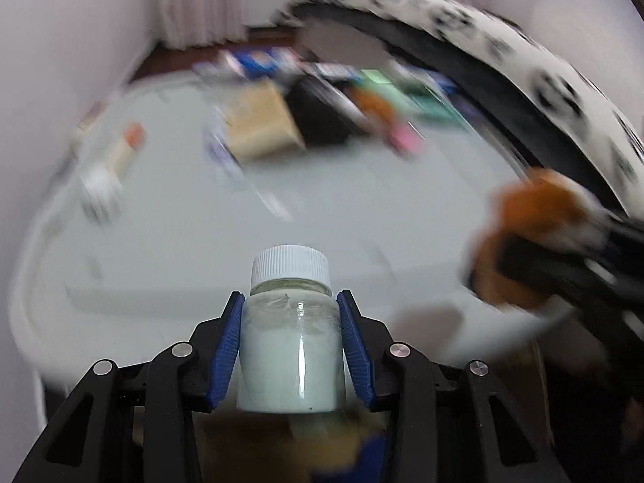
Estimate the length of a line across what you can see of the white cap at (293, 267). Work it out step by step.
Real span ≈ 3.2 cm
Endpoints: (252, 267), (329, 267)
Span in pixels = 329 − 252 = 77 px
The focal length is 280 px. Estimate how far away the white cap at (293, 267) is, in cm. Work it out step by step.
Distance from the camera = focal length × real span ÷ span in pixels = 280 × 3.2 ÷ 77 = 11.6 cm
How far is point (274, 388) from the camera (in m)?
0.08
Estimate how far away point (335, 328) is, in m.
0.10
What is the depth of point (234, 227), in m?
0.21
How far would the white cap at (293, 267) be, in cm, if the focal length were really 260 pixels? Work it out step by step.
Distance from the camera = focal length × real span ÷ span in pixels = 260 × 3.2 ÷ 77 = 10.8 cm
